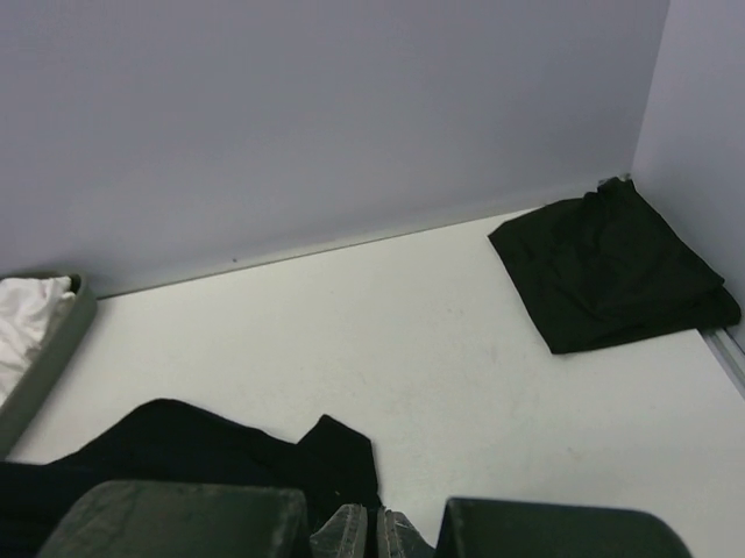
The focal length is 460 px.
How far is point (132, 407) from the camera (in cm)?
58.3
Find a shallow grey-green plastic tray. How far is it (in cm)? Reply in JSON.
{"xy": [21, 406], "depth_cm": 58.6}
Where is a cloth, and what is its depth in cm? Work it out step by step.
Location: (603, 276)
Opposite edges: (527, 310), (686, 246)
Size in the image = √((686 − 527)² + (310 − 246)²) = 171 px
True size ≈ 18.5 cm
Distance from the camera = focal length × true size ÷ size in the image = 460 × 18.5 ÷ 171 = 49.8 cm
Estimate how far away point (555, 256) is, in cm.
54.5
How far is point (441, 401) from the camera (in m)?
0.50
